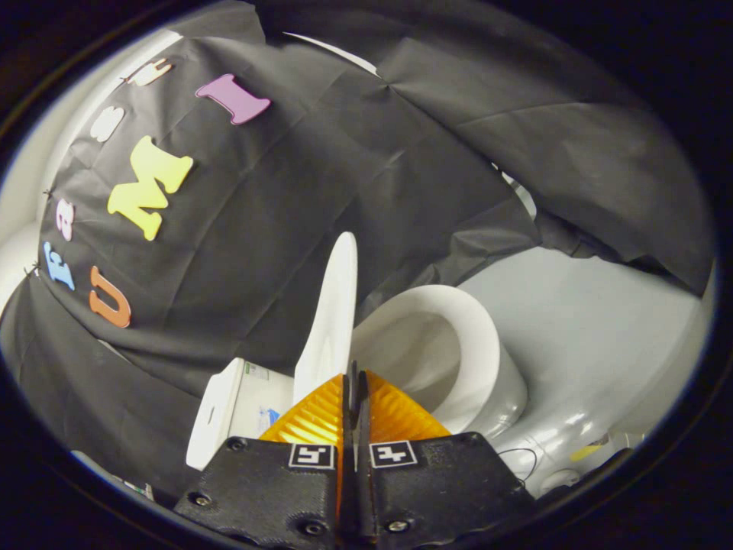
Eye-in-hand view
Ranking the white ceramic tank at column 234, row 408 and the black cloth wall at column 286, row 198 by depth, the farther comes out as the black cloth wall.
Ranking point column 359, row 256 and point column 496, row 286 by depth, the farther comes out as point column 359, row 256.
Ranking point column 329, row 120 and point column 408, row 184 by depth, the farther comes out as point column 408, row 184.
The distance between the lens and point column 158, row 312 is 824 mm.
